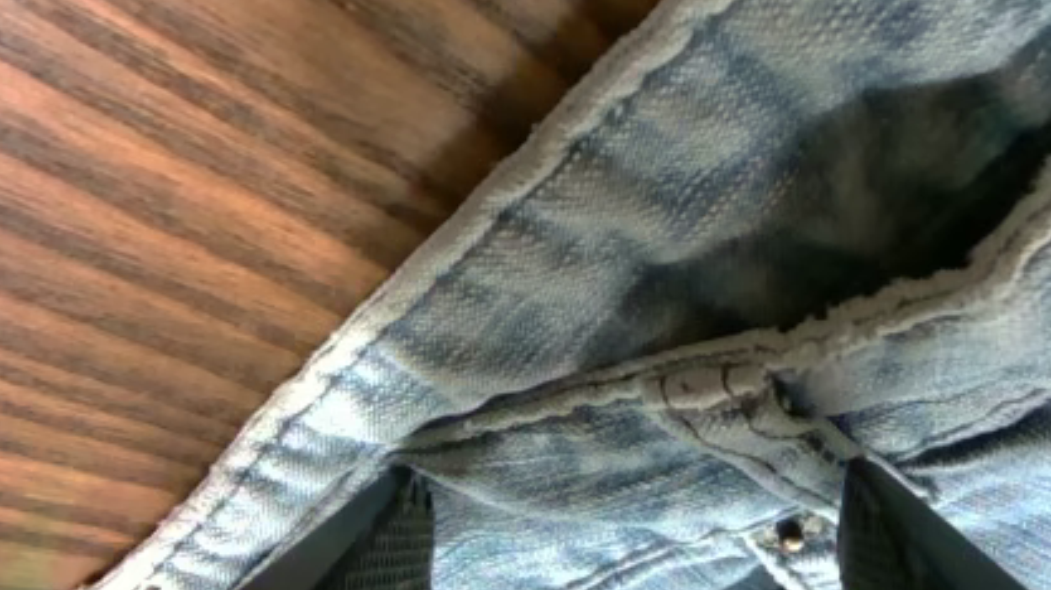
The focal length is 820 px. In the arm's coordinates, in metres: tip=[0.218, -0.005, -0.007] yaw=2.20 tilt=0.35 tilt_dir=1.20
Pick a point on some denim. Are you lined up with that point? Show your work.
Denim: at (966, 213)
Spot straight below the gripper: (627, 478)
Gap right in the image ≈ 0.034 m
Gap up in the image ≈ 0.035 m
Image right, in the arm's axes = (cos(yaw), sin(yaw)) = (cos(2.20), sin(2.20)) = (-0.589, 0.808)
Image up, in the arm's axes = (-sin(yaw), cos(yaw)) = (-0.808, -0.589)
Move = gap right * image right + gap up * image up = 0.034 * (-0.589, 0.808) + 0.035 * (-0.808, -0.589) = (-0.048, 0.007) m
Target = tip + move = (0.218, -0.005) + (-0.048, 0.007) = (0.170, 0.002) m
Distance to move = sqrt((-0.048)^2 + 0.007^2) = 0.049 m
Lined up (within 0.02 m)? 0.049 >= 0.02, so no
